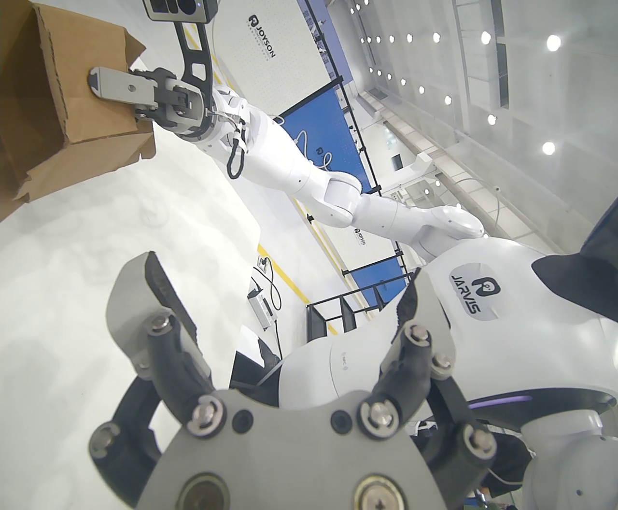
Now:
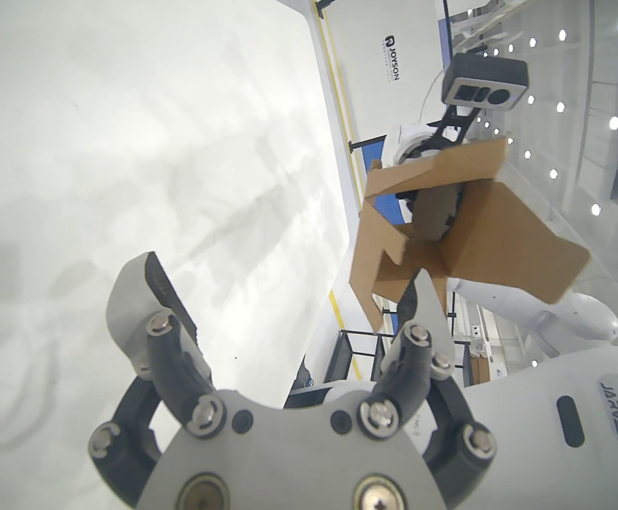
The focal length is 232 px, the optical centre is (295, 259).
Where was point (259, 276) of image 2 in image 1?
hidden
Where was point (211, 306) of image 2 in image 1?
[99, 340]
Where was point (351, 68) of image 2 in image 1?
[227, 56]
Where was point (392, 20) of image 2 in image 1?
out of view
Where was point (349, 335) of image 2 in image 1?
[316, 307]
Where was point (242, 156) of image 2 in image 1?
[86, 201]
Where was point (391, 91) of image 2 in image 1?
[273, 68]
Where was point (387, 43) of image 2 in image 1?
[252, 23]
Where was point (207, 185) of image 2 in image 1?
[53, 241]
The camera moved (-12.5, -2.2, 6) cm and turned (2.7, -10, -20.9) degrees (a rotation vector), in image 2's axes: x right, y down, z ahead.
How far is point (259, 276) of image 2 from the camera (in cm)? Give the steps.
In image 1: hidden, so can't triangulate
Depth by eye ≈ 33.4 cm
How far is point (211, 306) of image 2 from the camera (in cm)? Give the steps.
In image 1: (99, 340)
Lens distortion: too large to triangulate
Depth by eye ≈ 25.4 cm
